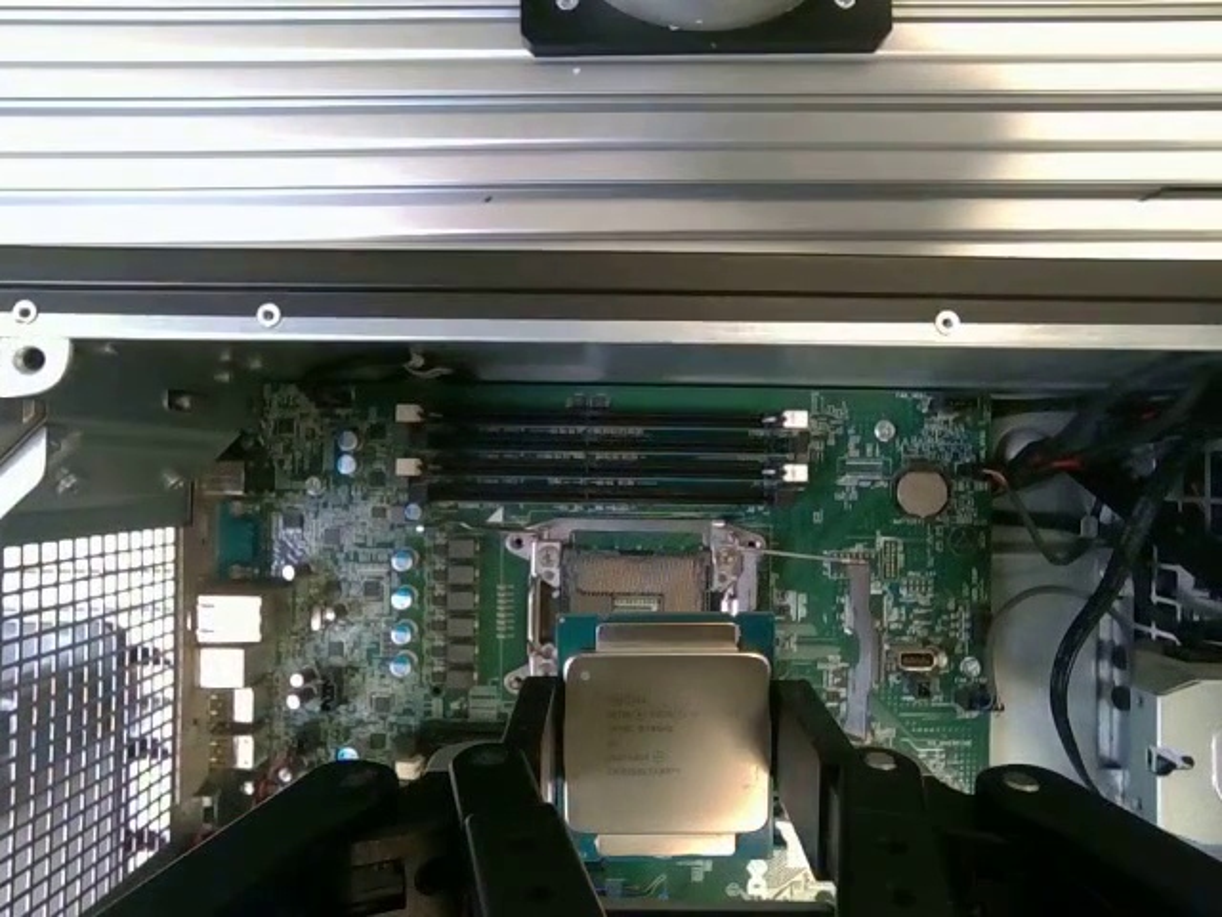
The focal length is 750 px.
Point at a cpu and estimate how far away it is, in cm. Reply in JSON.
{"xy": [665, 749], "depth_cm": 13.8}
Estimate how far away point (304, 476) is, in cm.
30.6
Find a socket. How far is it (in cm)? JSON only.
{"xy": [642, 570], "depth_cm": 29.8}
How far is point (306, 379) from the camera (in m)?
0.30
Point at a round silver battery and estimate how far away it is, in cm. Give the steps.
Pixel: (921, 490)
Edges: (896, 493), (949, 493)
Span in pixels = 949 - 896 = 53 px
Actual span ≈ 2.2 cm
Depth = focal length * actual span / span in pixels = 750 * 2.2 / 53 = 31.1 cm
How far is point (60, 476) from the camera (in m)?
0.18
